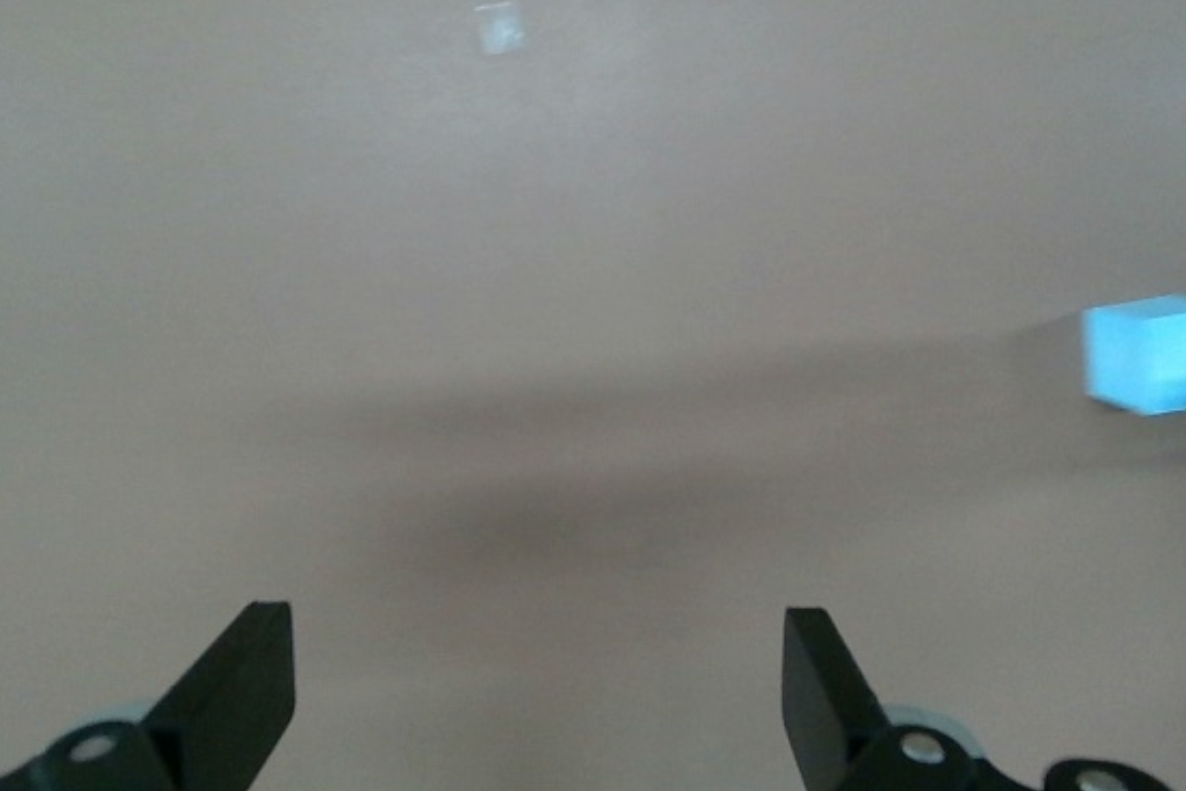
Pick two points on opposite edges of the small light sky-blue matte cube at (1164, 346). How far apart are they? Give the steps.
True size: about 7.4 cm
Edge pixels: (1162, 297), (1167, 411)
Size in pixels = sqrt((1167 - 1162)^2 + (411 - 297)^2) = 114 px
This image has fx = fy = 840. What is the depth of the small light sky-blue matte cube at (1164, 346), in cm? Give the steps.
Depth = focal length * true size / size in pixels = 840 * 7.4 / 114 = 54.5 cm
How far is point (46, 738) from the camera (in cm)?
56.7
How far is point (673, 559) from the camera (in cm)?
56.7
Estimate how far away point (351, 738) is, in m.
0.576
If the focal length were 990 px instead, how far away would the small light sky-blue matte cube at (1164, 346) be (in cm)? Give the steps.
Depth = focal length * true size / size in pixels = 990 * 7.4 / 114 = 64.3 cm
